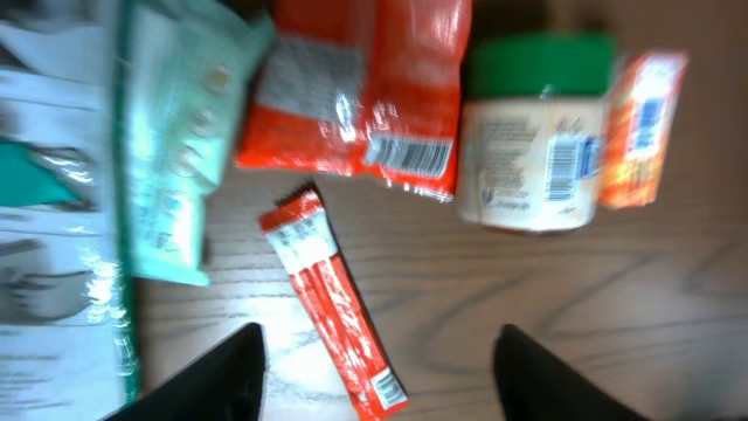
1. Looking through the wrist camera, do I go up or down to face the pale green packet near <199, 48> head-on?
Up in the wrist-cam view.
2. I'm aiming for the pale green packet near <199, 48>: left or right from here?
Pretty sure it's left.
3. What is the forward (approach-axis) distance from the jaw tips to the pale green packet near <199, 48>, in cm? Round it.
Roughly 9cm.
4. How far does the hand have to reach forward to get level with the red packet near <297, 229>, in cm? Round it.
I'd say 10cm.
5. does the gripper need to shift right to line up with the red packet near <297, 229>
Write 1 for yes and 0 for no.
0
